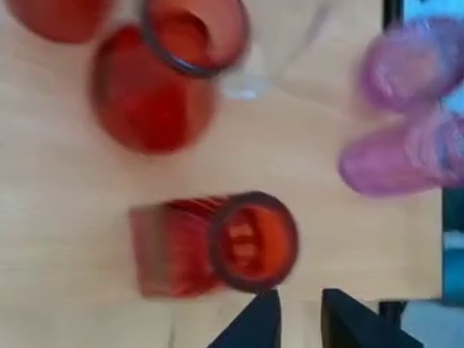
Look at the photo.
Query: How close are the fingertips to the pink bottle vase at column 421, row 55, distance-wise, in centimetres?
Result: Approximately 22.7 centimetres.
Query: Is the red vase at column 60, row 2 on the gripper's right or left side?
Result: It's left for the red vase at column 60, row 2.
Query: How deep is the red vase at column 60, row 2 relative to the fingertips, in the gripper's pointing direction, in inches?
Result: 5.4 inches along the approach axis.
